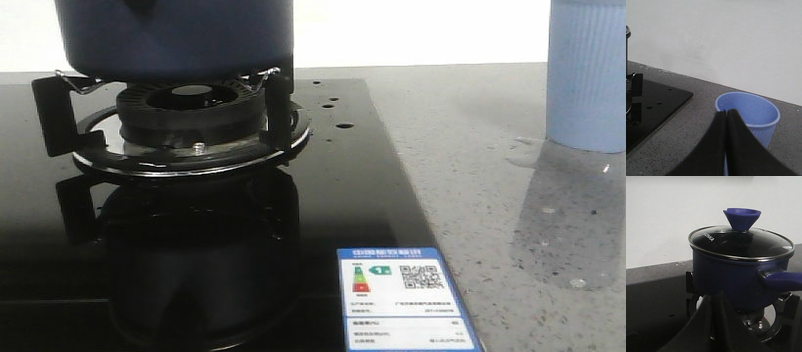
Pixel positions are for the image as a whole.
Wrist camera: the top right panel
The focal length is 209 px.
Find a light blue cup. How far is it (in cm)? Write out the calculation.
Pixel: (754, 110)
Endpoints: (725, 93), (774, 129)
Apparent size = √((774 − 725)² + (129 − 93)²) = 61 px
Actual size ≈ 8.1 cm
Depth = focal length × actual size ÷ apparent size = 209 × 8.1 ÷ 61 = 27.8 cm
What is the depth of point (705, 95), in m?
0.501
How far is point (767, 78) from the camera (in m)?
0.533
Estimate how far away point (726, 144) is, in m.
0.088
